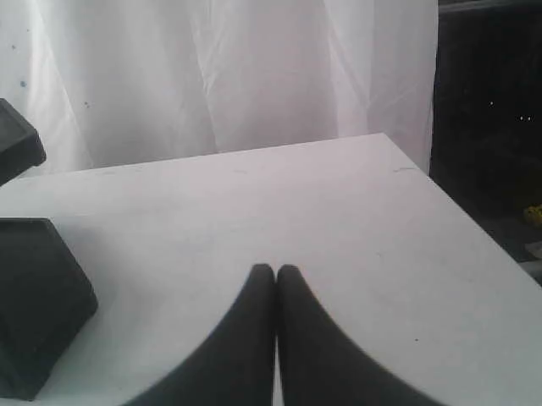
[INFO] sensor-to-table at (339, 211) distance (centimeters): 51.9
[INFO] farther from viewpoint the spot at (140, 16) vs the spot at (530, 81): spot at (530, 81)
[INFO] direct distance the table at (339, 211)–the spot at (530, 81) (centimeters): 97.8
[INFO] far object the spot at (488, 374) vs the spot at (91, 68): spot at (91, 68)
[INFO] the spot at (28, 389) range from camera (centimeters): 31.6
[INFO] distance camera to the spot at (154, 74) (centimeters): 75.0
[INFO] the spot at (16, 170) depth (centimeters): 30.9
